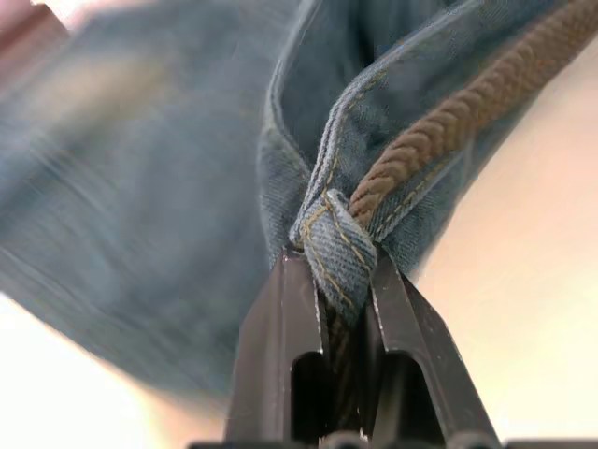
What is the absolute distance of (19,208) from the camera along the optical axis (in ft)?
0.656

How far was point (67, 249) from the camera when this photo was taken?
0.576 ft

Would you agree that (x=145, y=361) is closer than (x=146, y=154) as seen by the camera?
Yes

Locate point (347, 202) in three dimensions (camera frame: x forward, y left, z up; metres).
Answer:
(0.082, -0.011, 0.004)

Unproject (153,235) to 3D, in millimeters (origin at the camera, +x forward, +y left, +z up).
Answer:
(168, 65, -7)

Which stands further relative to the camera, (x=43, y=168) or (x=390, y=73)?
(x=43, y=168)

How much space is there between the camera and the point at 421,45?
110 millimetres

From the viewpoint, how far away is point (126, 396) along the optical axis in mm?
140

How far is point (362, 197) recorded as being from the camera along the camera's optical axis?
0.271ft

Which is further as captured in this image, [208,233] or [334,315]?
[208,233]

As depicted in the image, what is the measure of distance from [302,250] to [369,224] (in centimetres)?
1.6

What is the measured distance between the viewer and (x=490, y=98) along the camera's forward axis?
3.68 inches

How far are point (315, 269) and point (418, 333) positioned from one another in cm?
2.2

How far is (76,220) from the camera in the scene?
0.607 ft

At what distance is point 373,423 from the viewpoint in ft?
0.209

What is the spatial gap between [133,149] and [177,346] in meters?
0.114

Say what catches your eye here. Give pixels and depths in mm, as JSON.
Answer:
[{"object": "braided belt", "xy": [466, 111], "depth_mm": 92}]

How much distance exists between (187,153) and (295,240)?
0.428 ft
